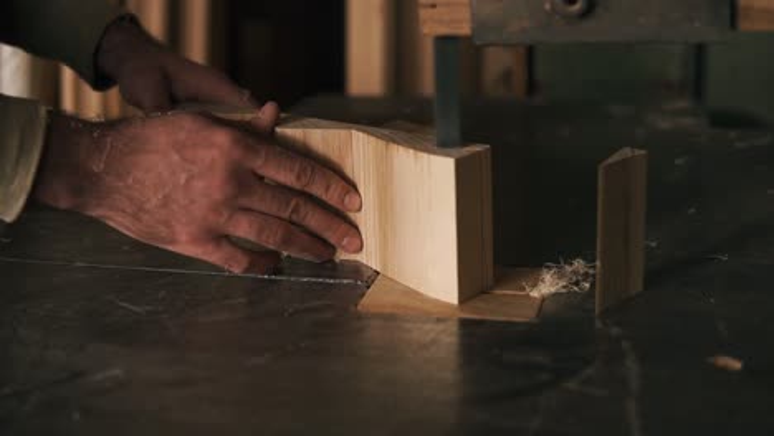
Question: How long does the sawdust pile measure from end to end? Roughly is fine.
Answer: ~4 cm

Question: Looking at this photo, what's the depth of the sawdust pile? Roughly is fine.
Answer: ~101 cm

